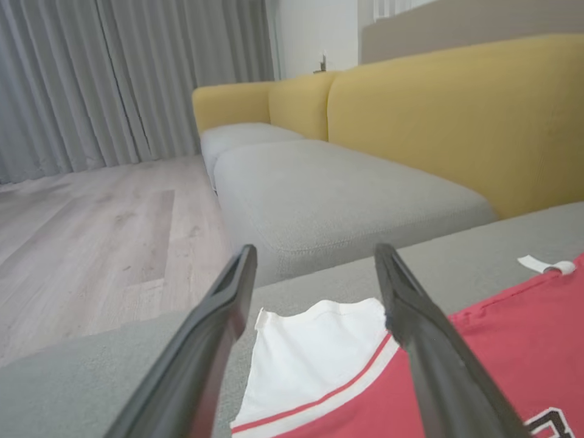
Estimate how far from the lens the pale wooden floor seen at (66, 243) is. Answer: From where the picture was taken, the pale wooden floor seen at (66, 243) is about 1485 mm away.
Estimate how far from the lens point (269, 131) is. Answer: From where the picture was taken, point (269, 131) is about 1928 mm away.
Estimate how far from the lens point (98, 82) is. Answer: From where the picture was taken, point (98, 82) is about 2942 mm away.
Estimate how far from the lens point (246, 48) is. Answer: From where the picture was taken, point (246, 48) is about 3251 mm away.
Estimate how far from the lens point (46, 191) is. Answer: From where the picture was taken, point (46, 191) is about 2480 mm away.
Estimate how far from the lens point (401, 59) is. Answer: From where the picture was taken, point (401, 59) is about 1050 mm away.
